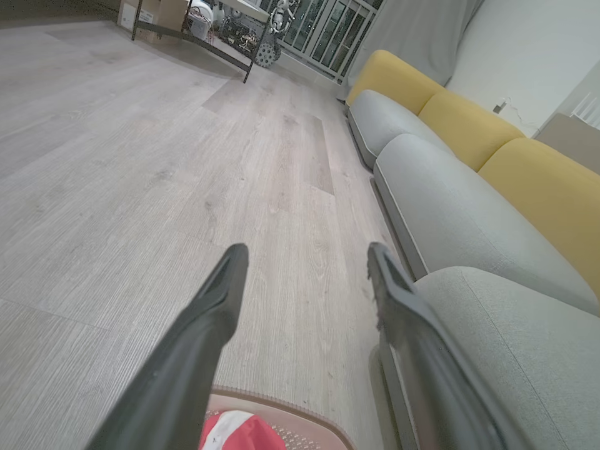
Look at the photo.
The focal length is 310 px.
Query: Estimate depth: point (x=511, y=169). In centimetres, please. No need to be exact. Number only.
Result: 160
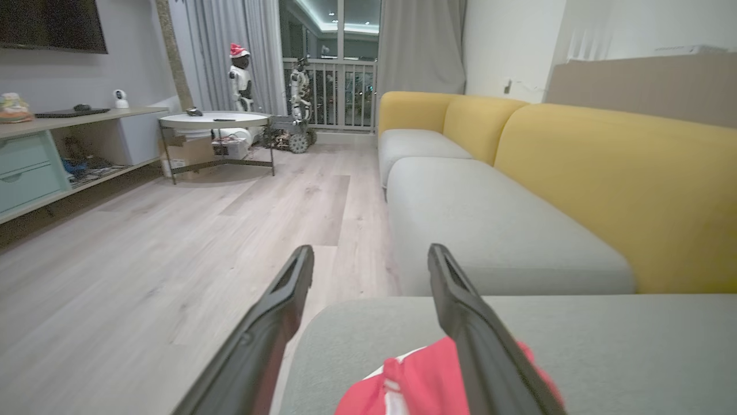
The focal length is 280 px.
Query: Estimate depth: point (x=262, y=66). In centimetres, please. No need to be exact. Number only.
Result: 337
